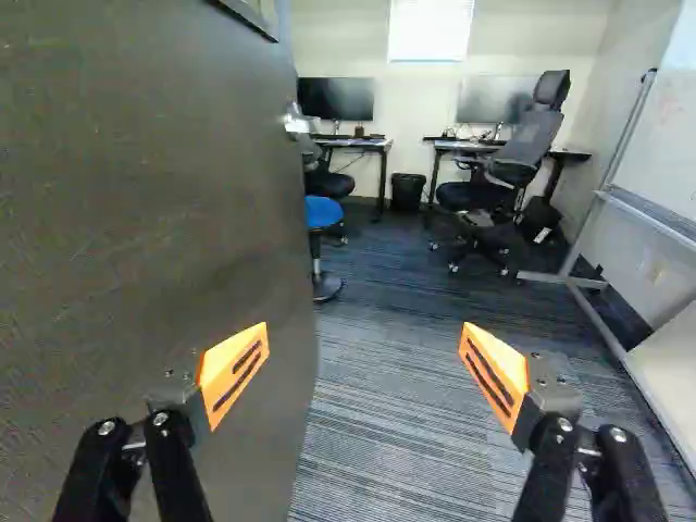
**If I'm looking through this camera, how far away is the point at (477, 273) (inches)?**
Roughly 74.5 in from the viewpoint.

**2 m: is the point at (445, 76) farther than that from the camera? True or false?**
True

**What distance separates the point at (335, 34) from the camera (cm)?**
Depth: 242.0 cm.

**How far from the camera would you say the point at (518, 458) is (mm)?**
Maybe 885 mm.

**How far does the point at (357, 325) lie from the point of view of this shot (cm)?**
The camera is 142.2 cm from the point at (357, 325).

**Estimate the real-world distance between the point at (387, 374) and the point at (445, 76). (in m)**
Best guess: 2.667 m.

